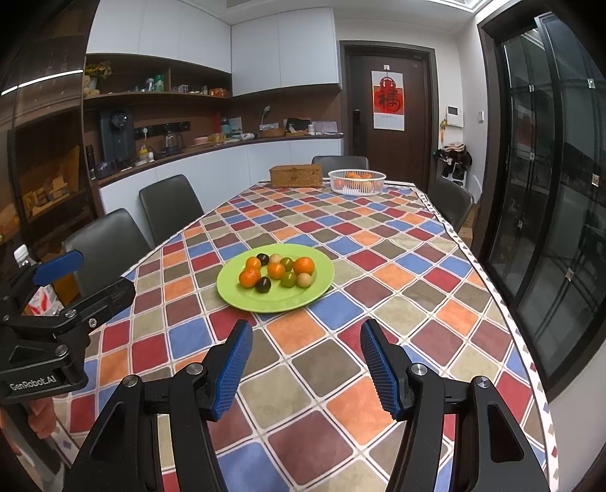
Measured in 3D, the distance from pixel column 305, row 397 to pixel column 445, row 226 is 63.7 centimetres.
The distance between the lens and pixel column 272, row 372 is 26.8 centimetres.
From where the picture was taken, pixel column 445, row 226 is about 62.6 centimetres away.
